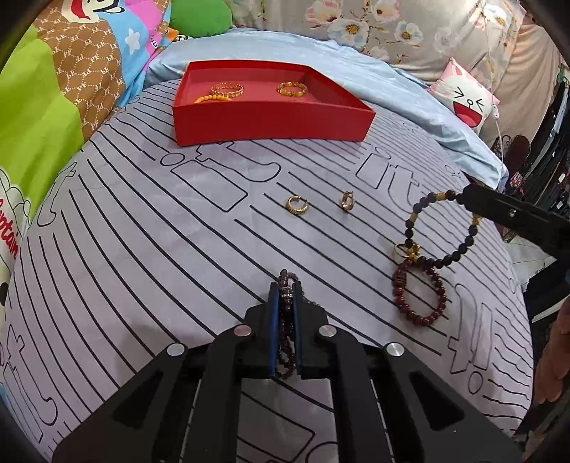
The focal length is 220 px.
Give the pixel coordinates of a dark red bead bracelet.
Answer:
[420, 296]

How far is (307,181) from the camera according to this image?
0.668ft

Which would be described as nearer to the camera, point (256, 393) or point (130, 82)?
point (256, 393)

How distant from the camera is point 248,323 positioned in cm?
8.6

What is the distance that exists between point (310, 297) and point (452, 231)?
0.20 metres

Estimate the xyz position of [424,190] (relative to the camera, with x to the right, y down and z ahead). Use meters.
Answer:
(0.184, -0.054, 0.244)

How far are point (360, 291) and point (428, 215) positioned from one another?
146mm

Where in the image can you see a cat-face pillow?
(463, 96)

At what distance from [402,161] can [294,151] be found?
0.17 meters

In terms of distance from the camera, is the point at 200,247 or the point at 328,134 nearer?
the point at 200,247

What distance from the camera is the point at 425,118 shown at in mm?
432

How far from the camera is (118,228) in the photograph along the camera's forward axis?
0.14 meters

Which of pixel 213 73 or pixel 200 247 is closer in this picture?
pixel 200 247

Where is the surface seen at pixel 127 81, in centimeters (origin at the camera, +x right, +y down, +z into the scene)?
(-29.6, -28.2, 25.8)

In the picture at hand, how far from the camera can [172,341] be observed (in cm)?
10.7

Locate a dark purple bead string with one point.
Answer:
(286,322)

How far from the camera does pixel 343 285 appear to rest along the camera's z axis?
15.1cm

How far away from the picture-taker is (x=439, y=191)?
0.25 m

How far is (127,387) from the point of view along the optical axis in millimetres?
42

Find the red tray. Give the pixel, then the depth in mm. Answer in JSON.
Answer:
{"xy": [271, 125], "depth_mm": 217}

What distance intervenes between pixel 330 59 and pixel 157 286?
764mm
